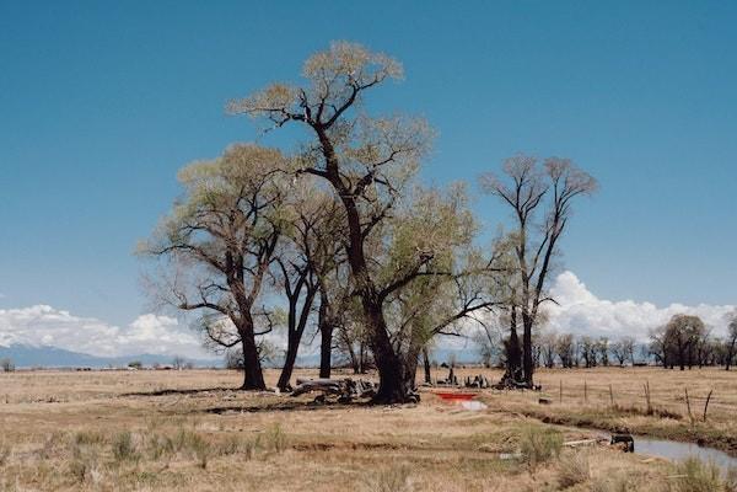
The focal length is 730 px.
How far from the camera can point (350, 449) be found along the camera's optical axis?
18.0 metres

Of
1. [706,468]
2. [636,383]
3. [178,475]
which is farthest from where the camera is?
[636,383]

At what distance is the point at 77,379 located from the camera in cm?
6769

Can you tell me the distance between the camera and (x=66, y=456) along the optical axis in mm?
15953

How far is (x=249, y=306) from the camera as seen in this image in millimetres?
43062

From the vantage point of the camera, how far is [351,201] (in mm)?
32312

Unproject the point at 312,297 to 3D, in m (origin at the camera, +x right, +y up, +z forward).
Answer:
(-3.27, -2.98, 42.66)

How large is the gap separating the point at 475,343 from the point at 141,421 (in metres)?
15.6

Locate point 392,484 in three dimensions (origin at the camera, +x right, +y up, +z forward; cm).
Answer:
(40, -393, 1206)

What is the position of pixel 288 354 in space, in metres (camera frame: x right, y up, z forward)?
(-4.68, -6.33, 42.44)

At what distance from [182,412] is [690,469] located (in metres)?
21.8

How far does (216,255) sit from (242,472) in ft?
98.2

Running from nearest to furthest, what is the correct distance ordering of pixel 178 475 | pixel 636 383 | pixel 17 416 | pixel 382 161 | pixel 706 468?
pixel 706 468 → pixel 178 475 → pixel 17 416 → pixel 382 161 → pixel 636 383

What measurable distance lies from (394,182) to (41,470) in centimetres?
2110

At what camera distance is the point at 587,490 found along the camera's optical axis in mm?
12172

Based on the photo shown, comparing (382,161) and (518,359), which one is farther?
(518,359)

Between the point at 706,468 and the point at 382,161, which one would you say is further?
the point at 382,161

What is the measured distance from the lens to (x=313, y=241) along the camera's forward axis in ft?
135

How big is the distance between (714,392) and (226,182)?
29754 mm

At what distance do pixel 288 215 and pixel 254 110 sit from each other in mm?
9149

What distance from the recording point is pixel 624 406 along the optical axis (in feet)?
86.4

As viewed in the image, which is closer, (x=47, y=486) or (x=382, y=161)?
(x=47, y=486)

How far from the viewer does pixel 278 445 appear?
17.5 m
